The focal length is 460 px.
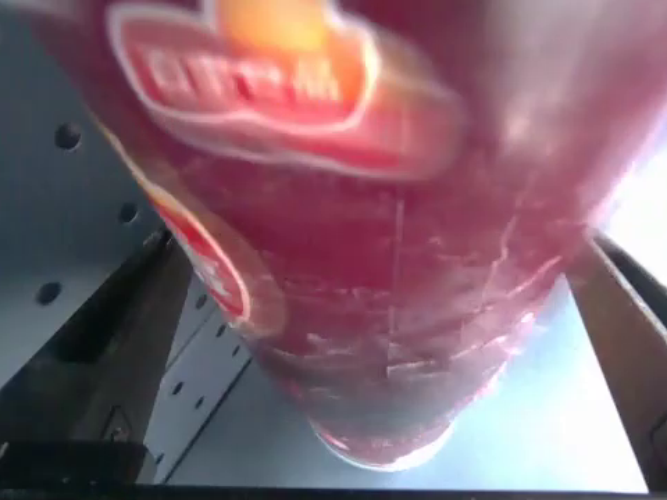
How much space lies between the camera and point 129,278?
0.096 m

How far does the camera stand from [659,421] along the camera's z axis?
3.28 inches

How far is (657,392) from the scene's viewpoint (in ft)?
0.275

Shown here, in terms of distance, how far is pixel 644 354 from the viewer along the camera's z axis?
8.8 centimetres

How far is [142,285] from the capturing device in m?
0.097

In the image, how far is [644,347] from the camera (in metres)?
0.088
